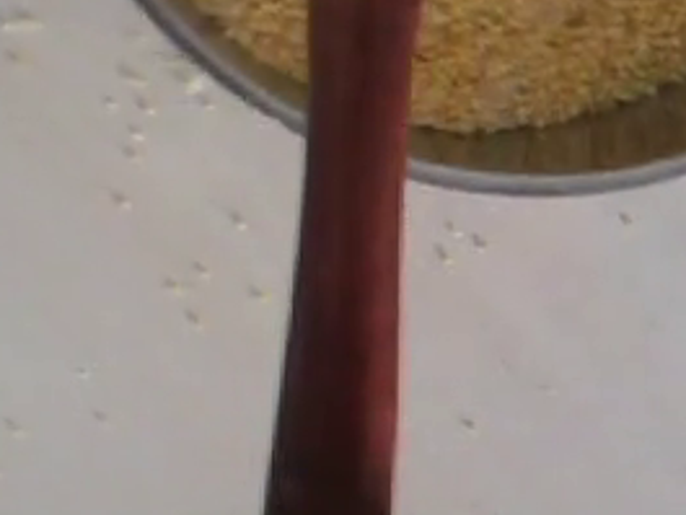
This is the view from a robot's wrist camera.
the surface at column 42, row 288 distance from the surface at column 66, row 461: 37 mm
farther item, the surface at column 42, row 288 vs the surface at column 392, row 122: the surface at column 42, row 288
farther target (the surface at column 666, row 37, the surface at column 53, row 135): the surface at column 53, row 135
